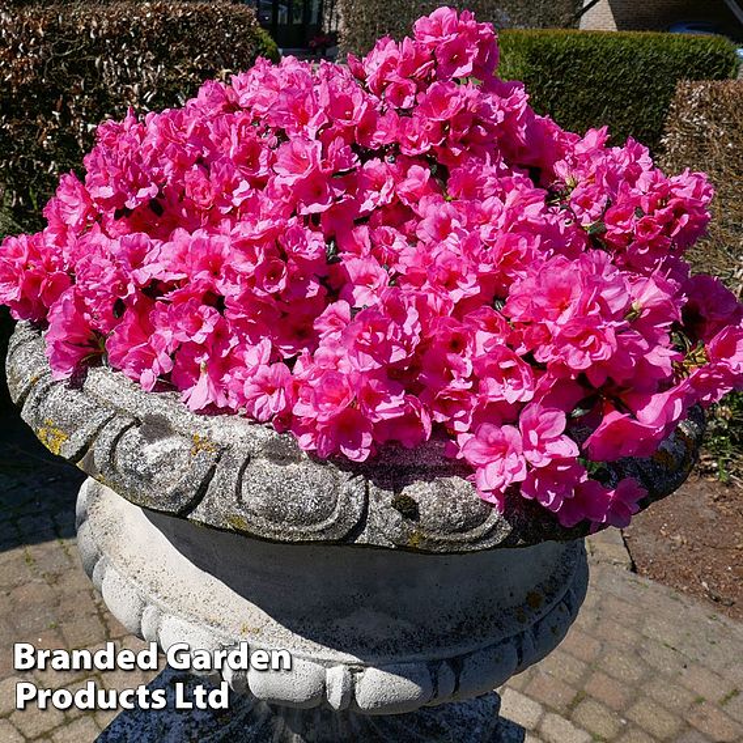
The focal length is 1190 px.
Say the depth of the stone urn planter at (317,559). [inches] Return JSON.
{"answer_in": 43.4}
